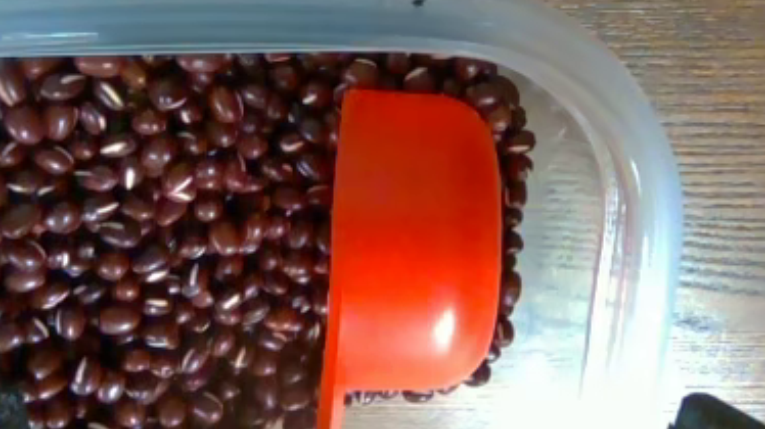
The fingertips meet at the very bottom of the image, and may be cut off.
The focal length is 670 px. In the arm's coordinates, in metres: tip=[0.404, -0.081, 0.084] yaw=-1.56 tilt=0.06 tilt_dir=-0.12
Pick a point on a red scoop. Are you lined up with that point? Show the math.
Red scoop: at (412, 240)
Going straight down, the gripper lands at: (355, 347)
Gap right in the image ≈ 0.009 m
Gap up in the image ≈ 0.018 m
Image right, in the arm's axes = (cos(yaw), sin(yaw)) = (cos(-1.56), sin(-1.56)) = (0.011, -1.000)
Image up, in the arm's axes = (-sin(yaw), cos(yaw)) = (1.000, 0.011)
Move = gap right × image right + gap up × image up = 0.009 × (0.011, -1.000) + 0.018 × (1.000, 0.011) = (0.018, -0.009) m
New position = tip + move = (0.404, -0.081) + (0.018, -0.009) = (0.422, -0.090) m
Length of the move = √(0.018² + (-0.009)²) = 0.02012 m
Lined up (within 0.02 m)? 0.02012 ≥ 0.02, so no
